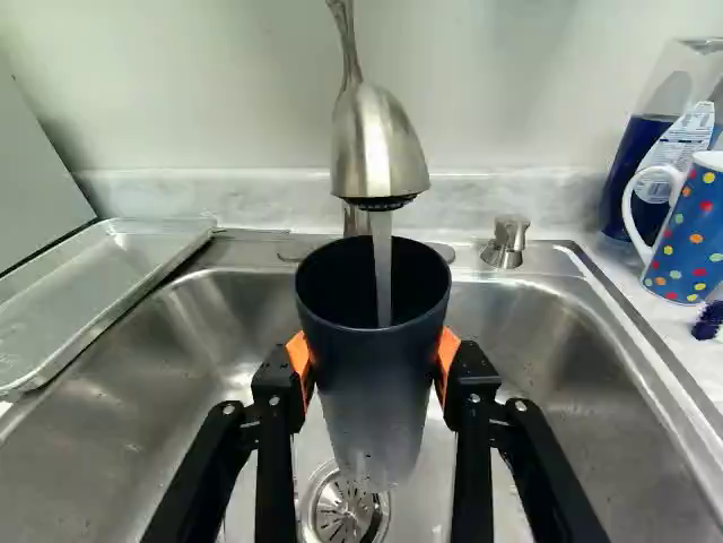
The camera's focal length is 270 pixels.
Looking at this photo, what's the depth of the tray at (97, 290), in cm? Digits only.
36.5

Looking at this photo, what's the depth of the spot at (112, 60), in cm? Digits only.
37.1

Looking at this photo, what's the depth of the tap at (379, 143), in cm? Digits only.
13.1

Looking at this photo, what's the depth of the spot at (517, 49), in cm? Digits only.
32.7

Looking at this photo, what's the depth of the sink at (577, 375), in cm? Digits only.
31.4

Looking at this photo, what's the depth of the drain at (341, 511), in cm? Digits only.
34.6

